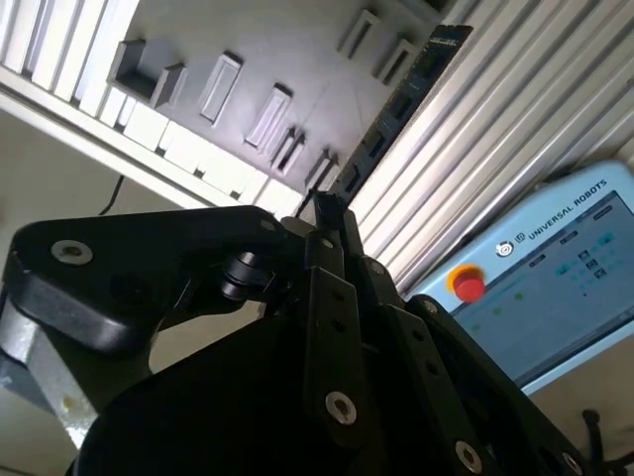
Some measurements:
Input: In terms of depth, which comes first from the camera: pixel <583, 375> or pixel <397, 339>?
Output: It looks like pixel <397, 339> is nearer.
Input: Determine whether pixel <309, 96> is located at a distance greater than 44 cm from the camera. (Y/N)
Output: N
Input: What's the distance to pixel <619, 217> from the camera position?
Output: Depth: 37.2 cm.
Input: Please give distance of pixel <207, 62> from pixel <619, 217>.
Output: Around 40.3 cm, point to point.
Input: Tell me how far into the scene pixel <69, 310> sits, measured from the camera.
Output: I'd estimate 6.4 cm.
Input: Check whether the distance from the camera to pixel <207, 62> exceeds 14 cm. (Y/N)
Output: Y
